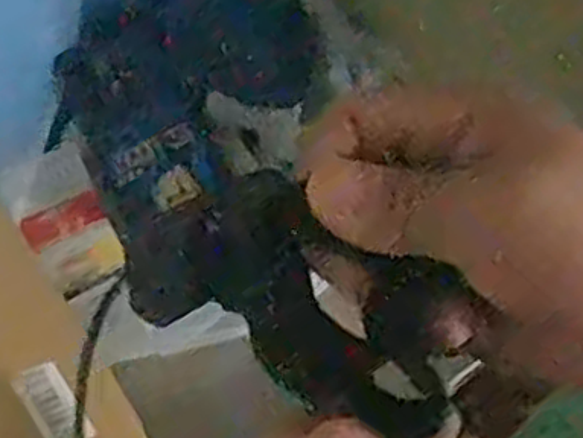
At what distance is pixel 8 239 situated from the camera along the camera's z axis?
60.5cm

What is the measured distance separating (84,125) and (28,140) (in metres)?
0.04

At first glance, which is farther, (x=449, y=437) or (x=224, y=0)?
(x=224, y=0)

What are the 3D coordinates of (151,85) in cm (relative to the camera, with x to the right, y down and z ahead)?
(-9.6, -9.1, 66.8)

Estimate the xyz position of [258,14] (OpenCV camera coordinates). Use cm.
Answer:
(-2.3, -14.2, 67.8)

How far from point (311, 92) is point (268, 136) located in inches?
1.61

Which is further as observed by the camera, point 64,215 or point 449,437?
point 64,215

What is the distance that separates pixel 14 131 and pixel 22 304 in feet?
0.42

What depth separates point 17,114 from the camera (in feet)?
2.11

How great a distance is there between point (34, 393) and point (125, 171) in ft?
0.57

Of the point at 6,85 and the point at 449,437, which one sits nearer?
the point at 449,437

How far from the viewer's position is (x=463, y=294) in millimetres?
311

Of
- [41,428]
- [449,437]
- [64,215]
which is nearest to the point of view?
[449,437]

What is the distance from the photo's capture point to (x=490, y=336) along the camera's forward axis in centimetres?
31.9

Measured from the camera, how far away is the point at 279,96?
0.66 m

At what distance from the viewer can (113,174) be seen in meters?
0.65

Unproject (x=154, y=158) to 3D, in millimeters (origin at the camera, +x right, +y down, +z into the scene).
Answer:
(-92, -40, 654)

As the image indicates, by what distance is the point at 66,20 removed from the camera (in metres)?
0.66

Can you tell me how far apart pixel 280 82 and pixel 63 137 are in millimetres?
151

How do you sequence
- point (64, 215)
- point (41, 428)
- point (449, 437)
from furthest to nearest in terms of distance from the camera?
point (64, 215)
point (41, 428)
point (449, 437)

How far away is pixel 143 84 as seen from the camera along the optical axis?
66.7 centimetres

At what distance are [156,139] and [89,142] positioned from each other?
0.04 metres

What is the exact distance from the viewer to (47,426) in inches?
20.79
